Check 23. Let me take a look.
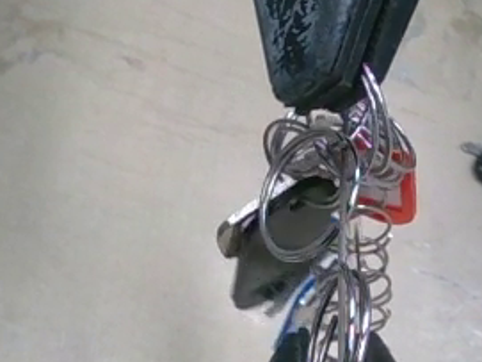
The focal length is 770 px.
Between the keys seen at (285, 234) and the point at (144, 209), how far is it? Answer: Close to 25.9 cm.
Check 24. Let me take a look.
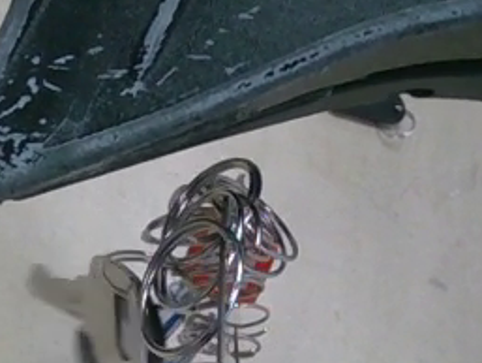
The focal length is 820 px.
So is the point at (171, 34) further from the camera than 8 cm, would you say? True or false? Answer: true
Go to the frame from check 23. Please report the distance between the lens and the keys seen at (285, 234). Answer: Looks like 15.3 cm.
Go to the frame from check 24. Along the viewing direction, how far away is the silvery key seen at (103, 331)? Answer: About 30.5 cm.
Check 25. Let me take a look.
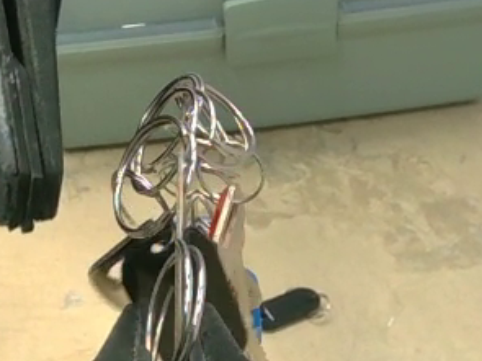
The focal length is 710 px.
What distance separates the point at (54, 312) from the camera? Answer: 48.0 cm.
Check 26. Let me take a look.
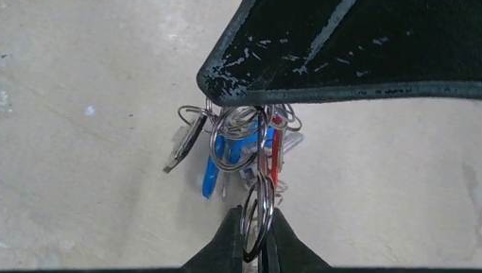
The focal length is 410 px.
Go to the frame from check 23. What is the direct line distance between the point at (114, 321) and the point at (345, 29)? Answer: approx 28.2 cm
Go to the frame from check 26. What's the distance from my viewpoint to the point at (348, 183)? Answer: It's 27.4 cm away.
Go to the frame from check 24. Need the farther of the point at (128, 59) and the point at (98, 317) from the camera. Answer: The point at (98, 317) is further away.
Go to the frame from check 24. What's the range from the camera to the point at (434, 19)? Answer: 11.6 cm, roughly.
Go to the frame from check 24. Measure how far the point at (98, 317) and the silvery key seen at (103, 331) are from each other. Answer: 0.6 cm or so.
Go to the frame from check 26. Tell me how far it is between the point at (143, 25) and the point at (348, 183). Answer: 16.6 cm
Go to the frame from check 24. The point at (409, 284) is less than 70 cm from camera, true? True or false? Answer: true
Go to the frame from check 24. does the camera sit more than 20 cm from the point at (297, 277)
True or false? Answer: true
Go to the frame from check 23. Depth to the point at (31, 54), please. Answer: That's 46.3 cm.
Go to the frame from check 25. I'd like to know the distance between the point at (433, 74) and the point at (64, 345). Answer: They're about 38.7 cm apart.
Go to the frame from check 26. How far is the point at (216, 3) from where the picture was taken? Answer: Depth: 26.3 cm.
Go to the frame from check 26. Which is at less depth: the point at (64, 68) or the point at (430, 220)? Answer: The closer one is the point at (64, 68).
